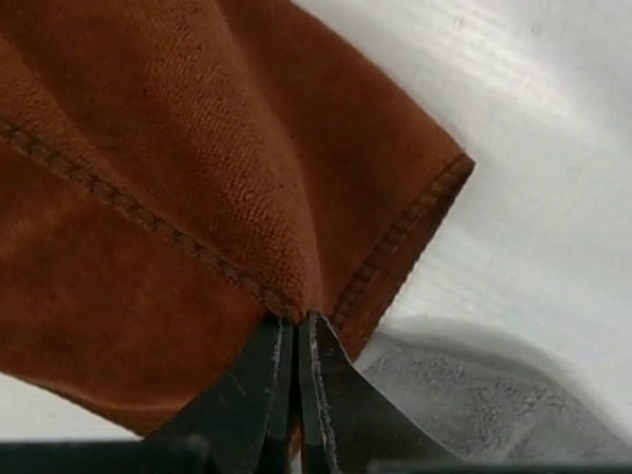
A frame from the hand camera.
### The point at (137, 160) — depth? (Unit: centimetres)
The depth is 18.4 cm.

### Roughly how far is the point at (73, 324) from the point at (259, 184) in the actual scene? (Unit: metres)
Around 0.117 m.

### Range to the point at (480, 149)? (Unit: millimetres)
Somewhere near 231 mm.

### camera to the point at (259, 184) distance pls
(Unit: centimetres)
Maybe 17.5 cm.

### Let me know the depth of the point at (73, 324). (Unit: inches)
10.0 in, roughly.

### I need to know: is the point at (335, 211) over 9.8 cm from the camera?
Yes

